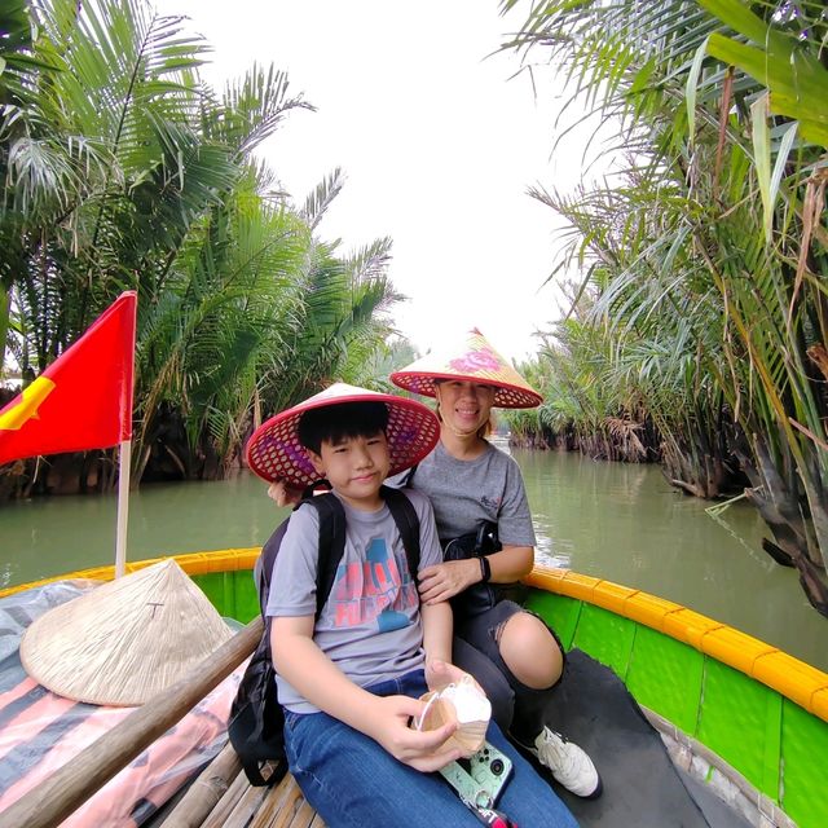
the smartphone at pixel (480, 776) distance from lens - 0.933 meters.
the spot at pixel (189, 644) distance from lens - 1.298 meters.
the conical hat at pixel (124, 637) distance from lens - 1.225 meters.
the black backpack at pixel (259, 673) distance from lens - 1.077 meters.
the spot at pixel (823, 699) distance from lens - 1.124 meters.
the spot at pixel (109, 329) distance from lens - 1.429 meters.
